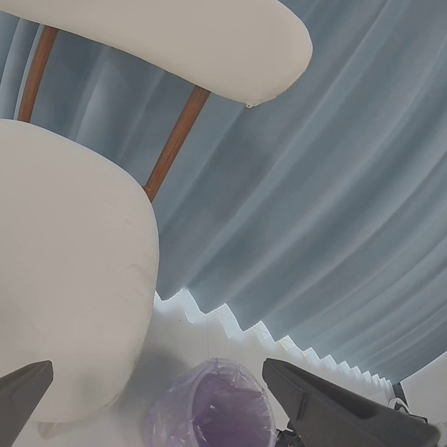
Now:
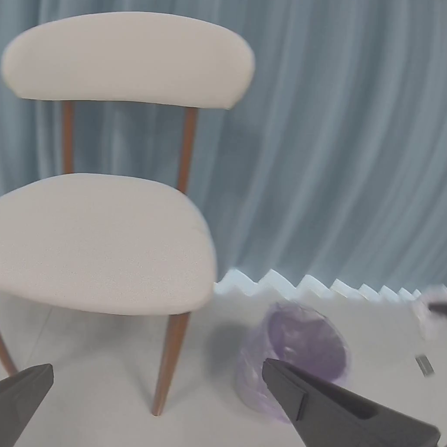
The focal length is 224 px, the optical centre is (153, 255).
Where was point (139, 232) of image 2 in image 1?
[43, 247]
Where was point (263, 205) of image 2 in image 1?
[240, 236]
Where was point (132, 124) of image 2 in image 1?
[125, 85]
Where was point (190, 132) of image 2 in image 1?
[189, 121]
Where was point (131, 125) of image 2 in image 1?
[123, 86]
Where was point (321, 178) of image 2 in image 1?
[313, 231]
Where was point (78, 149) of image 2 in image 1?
[46, 94]
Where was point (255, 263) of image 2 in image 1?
[209, 293]
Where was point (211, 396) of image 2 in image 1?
[111, 431]
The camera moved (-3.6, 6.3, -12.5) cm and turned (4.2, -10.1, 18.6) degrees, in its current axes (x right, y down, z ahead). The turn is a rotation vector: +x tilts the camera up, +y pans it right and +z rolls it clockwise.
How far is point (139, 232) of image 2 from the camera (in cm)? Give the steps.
Same point in image 1: (43, 247)
Lens distortion: too large to triangulate
Estimated depth ~ 31.5 cm
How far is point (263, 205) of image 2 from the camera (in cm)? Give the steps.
Same point in image 1: (240, 236)
Lens distortion: too large to triangulate
Estimated depth ~ 71.4 cm
